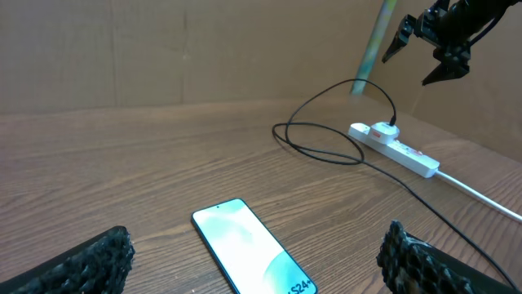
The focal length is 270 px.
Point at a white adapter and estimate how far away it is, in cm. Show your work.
Position in the image: (378, 134)
Opposite edges: (359, 123), (437, 167)
Span in pixels = √((437 - 359)² + (167 - 123)²) = 90 px
Real span ≈ 19.8 cm
Distance from the camera = focal length × real span / span in pixels = 270 × 19.8 / 90 = 59.4 cm
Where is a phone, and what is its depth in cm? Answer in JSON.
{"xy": [262, 270], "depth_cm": 27.8}
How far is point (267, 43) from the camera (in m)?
0.71
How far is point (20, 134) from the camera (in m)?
0.42
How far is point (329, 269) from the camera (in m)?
0.30
